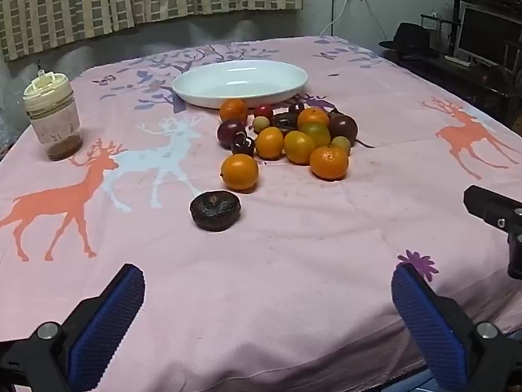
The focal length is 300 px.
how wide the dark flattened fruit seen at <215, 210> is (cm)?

roughly 4.6 centimeters

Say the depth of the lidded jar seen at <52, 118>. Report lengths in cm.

34.7 centimeters or so.

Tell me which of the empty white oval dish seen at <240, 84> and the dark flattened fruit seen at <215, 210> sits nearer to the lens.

Looks like the dark flattened fruit.

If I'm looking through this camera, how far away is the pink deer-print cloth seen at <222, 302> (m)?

Depth: 0.200 meters.

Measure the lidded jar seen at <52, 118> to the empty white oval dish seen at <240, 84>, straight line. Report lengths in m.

roughly 0.375 meters

